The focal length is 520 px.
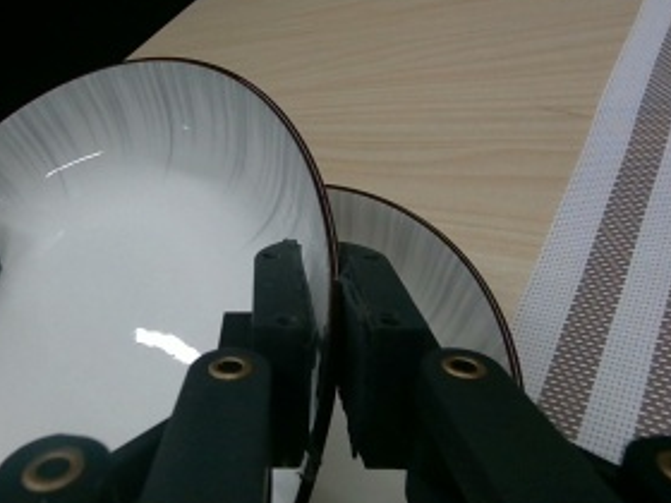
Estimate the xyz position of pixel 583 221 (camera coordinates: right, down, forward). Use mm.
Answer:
(85, -10, 191)

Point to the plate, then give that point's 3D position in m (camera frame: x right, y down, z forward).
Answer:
(97,226), at (-0.084, -0.009, 0.175)

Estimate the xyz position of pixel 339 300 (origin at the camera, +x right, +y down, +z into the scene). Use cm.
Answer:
(0.0, 0.8, 8.8)

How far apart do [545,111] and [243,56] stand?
0.260 m

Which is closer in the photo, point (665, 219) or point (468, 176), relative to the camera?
point (665, 219)

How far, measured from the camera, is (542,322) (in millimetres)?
169

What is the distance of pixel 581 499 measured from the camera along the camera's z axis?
0.052 meters

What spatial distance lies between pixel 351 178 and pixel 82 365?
14.7cm

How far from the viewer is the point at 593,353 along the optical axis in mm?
158

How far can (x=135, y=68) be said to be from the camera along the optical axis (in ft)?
0.523

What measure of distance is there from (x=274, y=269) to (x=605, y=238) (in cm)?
13.4

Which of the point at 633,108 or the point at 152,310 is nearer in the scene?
the point at 152,310

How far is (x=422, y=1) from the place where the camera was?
36.6 centimetres

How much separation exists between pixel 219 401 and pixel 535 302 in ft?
0.451

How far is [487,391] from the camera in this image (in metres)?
0.068

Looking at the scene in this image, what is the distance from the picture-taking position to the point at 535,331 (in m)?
0.168

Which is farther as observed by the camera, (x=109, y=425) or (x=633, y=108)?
(x=633, y=108)

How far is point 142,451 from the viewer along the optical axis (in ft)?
0.206
